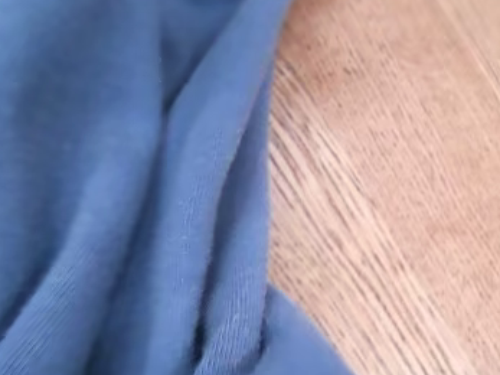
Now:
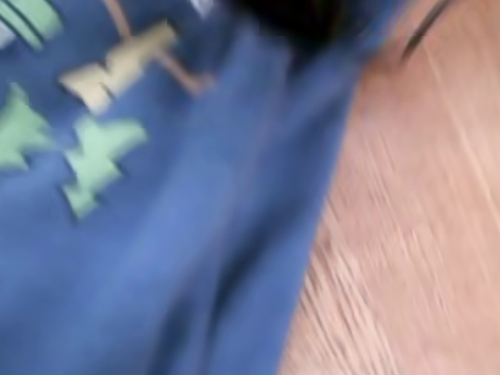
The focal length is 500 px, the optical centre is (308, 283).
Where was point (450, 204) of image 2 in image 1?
[438, 75]
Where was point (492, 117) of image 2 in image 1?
out of view
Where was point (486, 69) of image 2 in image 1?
out of view
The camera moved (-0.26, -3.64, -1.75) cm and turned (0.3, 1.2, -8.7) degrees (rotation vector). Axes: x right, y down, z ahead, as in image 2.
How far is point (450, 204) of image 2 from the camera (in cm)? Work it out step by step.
Match in image 1: (438, 75)
Lens distortion: small
Without the rotation = (438, 75) rotated by (-0.3, -1.2, 8.7) degrees = (456, 100)
Shift in y = 100 - 204 = -104 px
Pixels from centre = 100 - 283 = -183 px
Depth = (focal length * move down - pixels from centre * move ahead) / shift = (500 * (-3.64) - (-183) * (-1.75)) / (-104) = (-1820 - 320.25) / (-104) = -2140.25 / (-104) = 20.6 cm
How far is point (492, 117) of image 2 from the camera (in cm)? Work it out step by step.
Match in image 1: out of view, so can't triangulate
Depth by eye ~ 21.8 cm
